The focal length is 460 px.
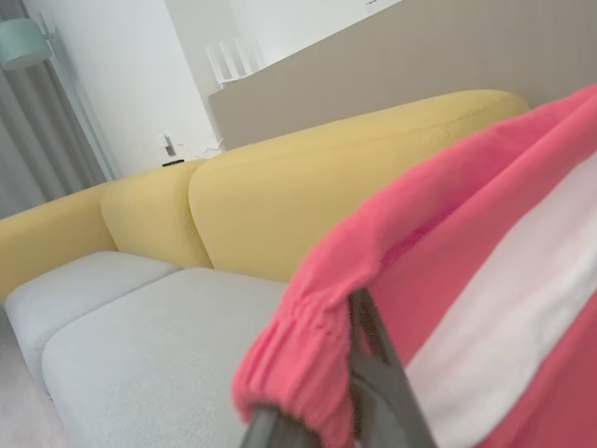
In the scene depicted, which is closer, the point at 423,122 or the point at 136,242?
the point at 423,122

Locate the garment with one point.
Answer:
(575,305)

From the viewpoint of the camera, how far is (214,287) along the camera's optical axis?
1.272 metres

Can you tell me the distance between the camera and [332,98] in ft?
4.345

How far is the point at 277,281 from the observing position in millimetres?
1298

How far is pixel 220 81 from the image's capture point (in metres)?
1.834

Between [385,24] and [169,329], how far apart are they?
2.859ft

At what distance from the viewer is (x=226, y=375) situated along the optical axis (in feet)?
2.478

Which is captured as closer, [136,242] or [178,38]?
[178,38]

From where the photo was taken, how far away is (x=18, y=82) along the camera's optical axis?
10.385ft

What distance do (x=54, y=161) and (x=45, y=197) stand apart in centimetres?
25.7

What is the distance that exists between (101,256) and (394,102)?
67.97 inches

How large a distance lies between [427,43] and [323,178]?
389 millimetres

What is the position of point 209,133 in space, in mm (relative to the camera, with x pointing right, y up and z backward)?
(-358, 365, -1925)

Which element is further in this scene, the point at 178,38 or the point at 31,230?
the point at 31,230

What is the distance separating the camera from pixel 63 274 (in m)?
2.164

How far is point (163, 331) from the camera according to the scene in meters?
1.048

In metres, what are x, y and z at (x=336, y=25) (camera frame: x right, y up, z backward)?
(0.130, 0.656, -1.557)
